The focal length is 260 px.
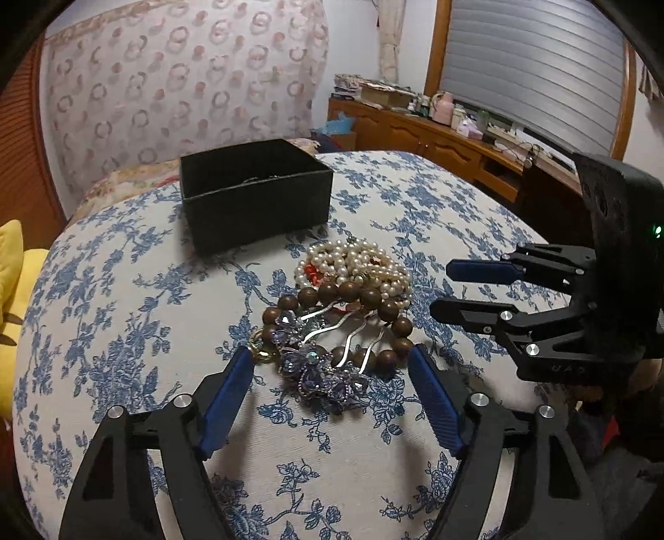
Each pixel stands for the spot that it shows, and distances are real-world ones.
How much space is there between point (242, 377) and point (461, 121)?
1.709m

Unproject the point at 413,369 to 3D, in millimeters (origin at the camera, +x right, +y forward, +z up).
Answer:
(38, 108, -39)

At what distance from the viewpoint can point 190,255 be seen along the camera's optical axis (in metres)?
0.197

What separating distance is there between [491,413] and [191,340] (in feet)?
0.533

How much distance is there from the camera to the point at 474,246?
25.0 centimetres

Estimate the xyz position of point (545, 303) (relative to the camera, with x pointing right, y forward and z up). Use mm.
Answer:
(229, 201, -21)

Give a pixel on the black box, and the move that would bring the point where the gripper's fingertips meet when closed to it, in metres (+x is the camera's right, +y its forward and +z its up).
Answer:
[255,193], offset (-0.058, 0.051, 0.103)

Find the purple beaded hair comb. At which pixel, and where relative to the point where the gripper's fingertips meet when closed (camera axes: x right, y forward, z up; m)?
[320, 370], offset (-0.005, -0.009, -0.008)

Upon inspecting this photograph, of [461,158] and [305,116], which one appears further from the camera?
[305,116]

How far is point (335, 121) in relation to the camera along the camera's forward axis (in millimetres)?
1672

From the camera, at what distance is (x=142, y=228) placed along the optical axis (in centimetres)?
22.0

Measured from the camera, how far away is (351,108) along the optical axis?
5.571ft

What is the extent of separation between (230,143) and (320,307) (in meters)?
2.118

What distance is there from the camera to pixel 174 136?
1.441 metres

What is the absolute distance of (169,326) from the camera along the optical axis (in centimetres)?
14.7

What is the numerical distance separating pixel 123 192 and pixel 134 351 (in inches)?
45.05

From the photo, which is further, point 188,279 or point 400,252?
point 400,252

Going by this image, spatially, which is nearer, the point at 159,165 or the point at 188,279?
the point at 188,279

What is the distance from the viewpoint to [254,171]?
0.278 meters

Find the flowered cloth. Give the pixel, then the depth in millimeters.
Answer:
(125,291), 161 millimeters
